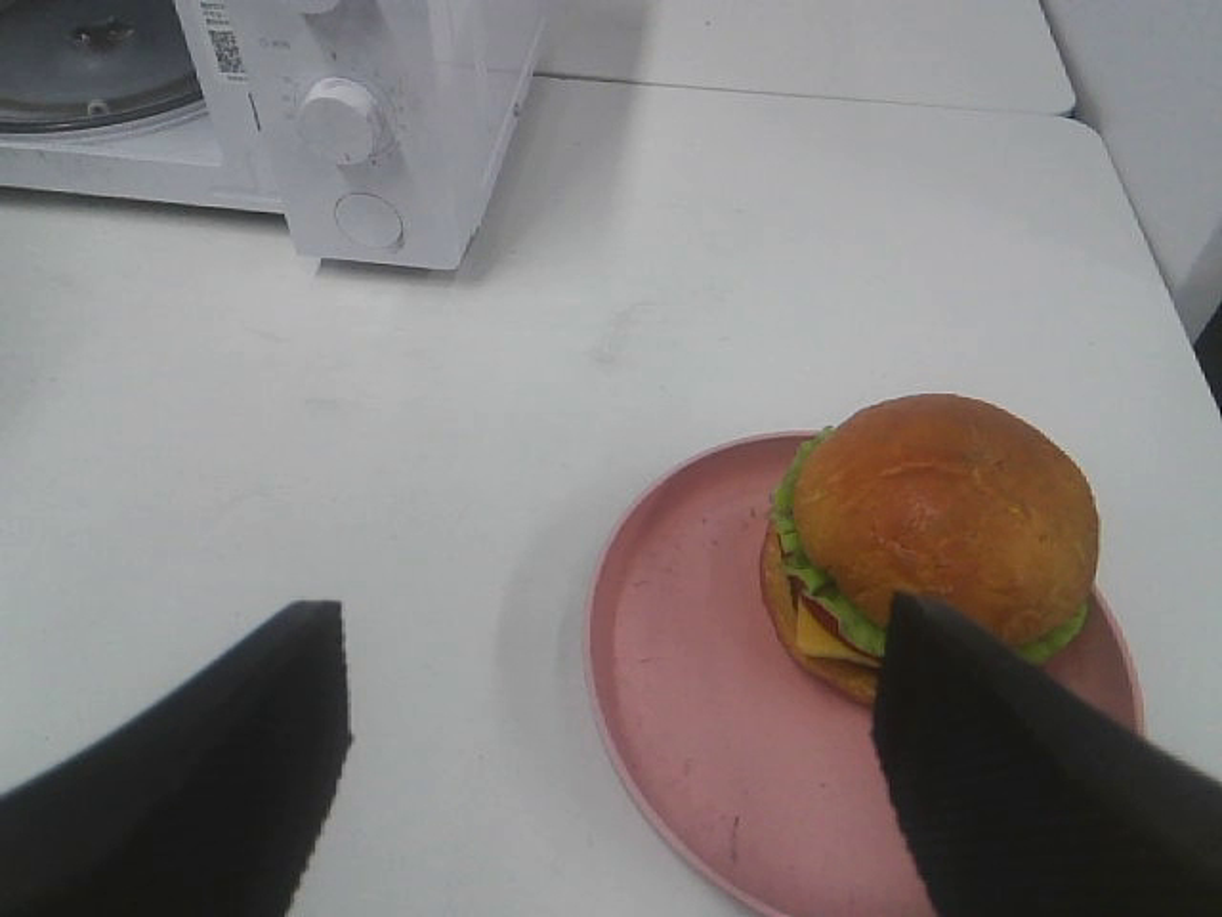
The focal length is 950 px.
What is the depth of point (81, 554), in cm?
42.1
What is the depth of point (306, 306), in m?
0.531
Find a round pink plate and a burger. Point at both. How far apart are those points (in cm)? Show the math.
Round pink plate: pixel (688, 652), depth: about 38.8 cm
Burger: pixel (936, 526), depth: about 31.6 cm
Gap in the image plane: about 9.7 cm
Depth gap = 38.8 - 31.6 = 7.2 cm
Total distance = sqrt(gap in the image plane^2 + depth gap^2) = sqrt(9.7^2 + 7.2^2) = 12.1 cm
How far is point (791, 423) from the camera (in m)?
0.481
